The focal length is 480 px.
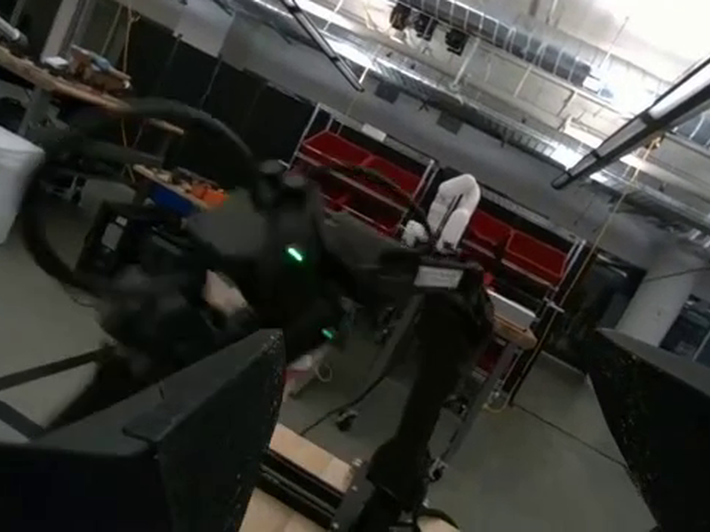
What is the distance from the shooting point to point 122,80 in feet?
12.71

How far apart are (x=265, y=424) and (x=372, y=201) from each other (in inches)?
175.47

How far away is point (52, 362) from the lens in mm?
2263

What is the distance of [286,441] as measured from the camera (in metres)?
0.88

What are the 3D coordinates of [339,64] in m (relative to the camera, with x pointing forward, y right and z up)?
(4.887, -0.145, 2.040)

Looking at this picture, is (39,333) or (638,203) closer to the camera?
(39,333)

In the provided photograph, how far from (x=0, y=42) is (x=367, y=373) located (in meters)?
3.31

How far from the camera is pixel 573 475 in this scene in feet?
11.99

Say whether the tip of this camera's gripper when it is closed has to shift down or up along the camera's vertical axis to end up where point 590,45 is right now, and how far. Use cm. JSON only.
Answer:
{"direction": "up", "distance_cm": 169.6}

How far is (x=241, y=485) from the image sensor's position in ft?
0.28

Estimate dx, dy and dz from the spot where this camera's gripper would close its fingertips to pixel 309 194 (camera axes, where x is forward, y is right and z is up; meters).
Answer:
(0.200, -0.049, 0.065)

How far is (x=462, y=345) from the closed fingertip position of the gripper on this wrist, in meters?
0.49

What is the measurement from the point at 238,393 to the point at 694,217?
5314 millimetres

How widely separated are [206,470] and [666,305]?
544.1 centimetres

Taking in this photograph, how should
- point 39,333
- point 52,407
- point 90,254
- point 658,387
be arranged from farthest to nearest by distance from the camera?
point 90,254, point 39,333, point 52,407, point 658,387

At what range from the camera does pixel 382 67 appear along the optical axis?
4767 millimetres

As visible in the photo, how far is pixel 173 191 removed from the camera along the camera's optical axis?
10.180 ft

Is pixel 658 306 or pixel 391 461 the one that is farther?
pixel 658 306

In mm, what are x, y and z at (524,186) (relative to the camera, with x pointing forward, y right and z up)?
(4691, 1713, 799)

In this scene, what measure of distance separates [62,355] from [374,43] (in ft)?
12.69

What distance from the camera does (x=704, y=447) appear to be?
0.07 m

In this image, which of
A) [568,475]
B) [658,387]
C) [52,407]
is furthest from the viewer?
[568,475]

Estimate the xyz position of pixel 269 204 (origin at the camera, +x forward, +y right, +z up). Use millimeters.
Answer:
(298, -51, 37)

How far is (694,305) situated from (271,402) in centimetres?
550.3

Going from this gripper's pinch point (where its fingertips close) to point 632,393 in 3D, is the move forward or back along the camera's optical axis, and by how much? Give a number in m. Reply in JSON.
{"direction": "back", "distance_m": 0.022}

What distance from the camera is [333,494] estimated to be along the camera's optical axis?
78.1 cm
